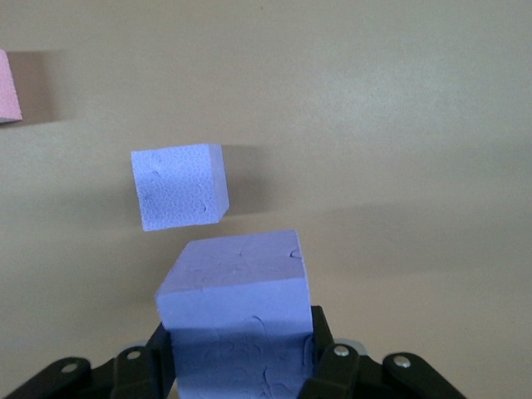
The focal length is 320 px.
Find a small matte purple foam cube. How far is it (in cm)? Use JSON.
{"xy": [179, 180], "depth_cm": 24.1}
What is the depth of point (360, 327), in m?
0.33
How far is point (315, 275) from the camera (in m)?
0.32
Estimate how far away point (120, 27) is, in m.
0.28
